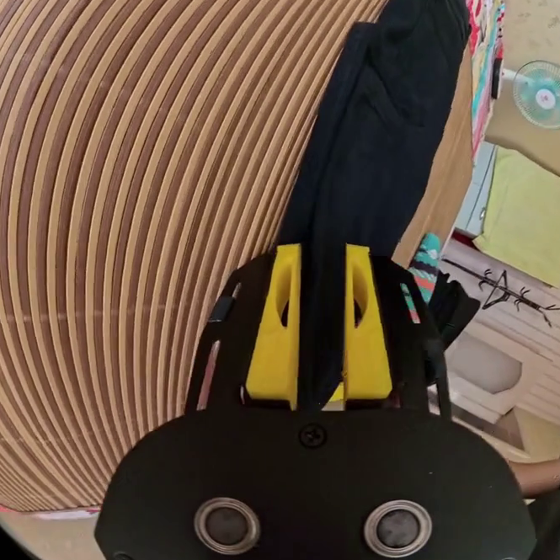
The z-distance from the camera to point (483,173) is 123.1 cm.
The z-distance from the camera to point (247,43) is 7.8 cm.
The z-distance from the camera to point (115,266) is 9.9 cm.
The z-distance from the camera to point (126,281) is 10.6 cm.
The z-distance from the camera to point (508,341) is 138.4 cm.
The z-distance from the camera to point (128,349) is 12.2 cm.
